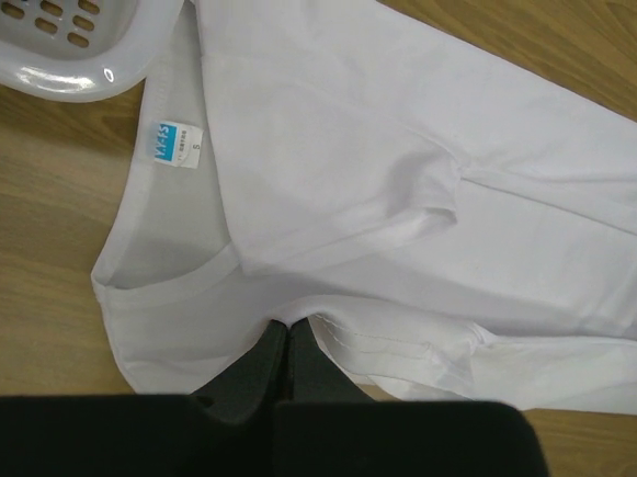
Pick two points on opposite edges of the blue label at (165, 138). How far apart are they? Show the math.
True size ~ 2.2 cm
Edge pixels: (162, 161), (168, 124)
Size in the image = sqrt((168 - 162)**2 + (161 - 124)**2) = 37 px
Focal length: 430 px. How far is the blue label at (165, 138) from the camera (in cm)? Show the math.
Depth = focal length * true size / size in the image = 430 * 2.2 / 37 = 25.6 cm
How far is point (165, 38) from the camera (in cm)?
16.0
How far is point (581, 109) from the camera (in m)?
0.353
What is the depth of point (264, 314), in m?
0.290
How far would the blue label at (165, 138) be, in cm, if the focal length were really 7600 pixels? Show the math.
Depth = focal length * true size / size in the image = 7600 * 2.2 / 37 = 451.9 cm
